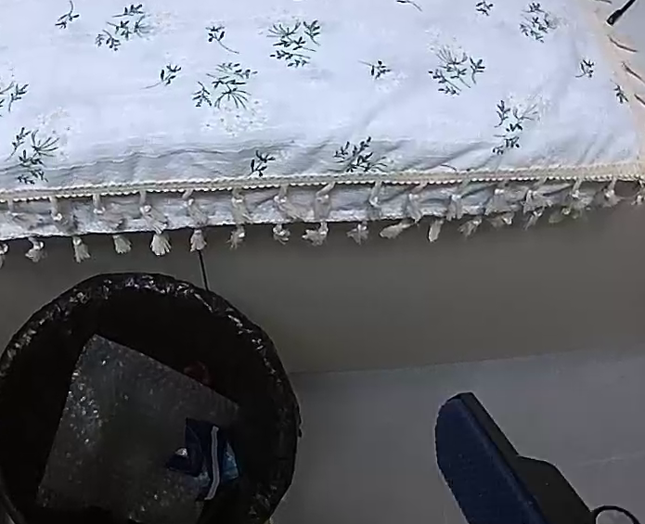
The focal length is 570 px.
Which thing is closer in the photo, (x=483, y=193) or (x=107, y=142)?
(x=107, y=142)

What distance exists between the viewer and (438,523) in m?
1.055

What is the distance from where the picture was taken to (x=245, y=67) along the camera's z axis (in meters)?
0.355

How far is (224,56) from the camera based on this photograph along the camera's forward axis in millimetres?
357

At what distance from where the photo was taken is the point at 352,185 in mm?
378

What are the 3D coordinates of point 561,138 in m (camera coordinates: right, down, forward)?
(0.165, -0.081, 0.360)

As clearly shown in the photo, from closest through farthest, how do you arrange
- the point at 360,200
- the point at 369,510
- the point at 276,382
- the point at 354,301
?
the point at 360,200 → the point at 276,382 → the point at 354,301 → the point at 369,510

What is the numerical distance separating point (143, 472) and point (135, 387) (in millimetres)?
105

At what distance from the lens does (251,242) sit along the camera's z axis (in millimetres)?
503

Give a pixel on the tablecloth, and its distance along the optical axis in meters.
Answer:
[164, 31], 0.361 meters

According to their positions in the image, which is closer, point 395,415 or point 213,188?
point 213,188

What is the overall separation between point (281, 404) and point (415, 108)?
274mm

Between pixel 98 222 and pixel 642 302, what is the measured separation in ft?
2.738

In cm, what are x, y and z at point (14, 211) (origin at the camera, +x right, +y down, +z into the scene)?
(-20.7, -3.4, 34.7)

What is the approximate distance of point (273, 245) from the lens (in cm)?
51.2

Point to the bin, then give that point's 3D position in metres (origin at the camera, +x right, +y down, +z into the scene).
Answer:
(143, 429), at (-0.185, 0.181, 0.570)

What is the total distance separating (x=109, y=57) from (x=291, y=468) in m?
0.359

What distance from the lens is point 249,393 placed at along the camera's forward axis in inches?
22.48

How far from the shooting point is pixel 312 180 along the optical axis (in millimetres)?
359
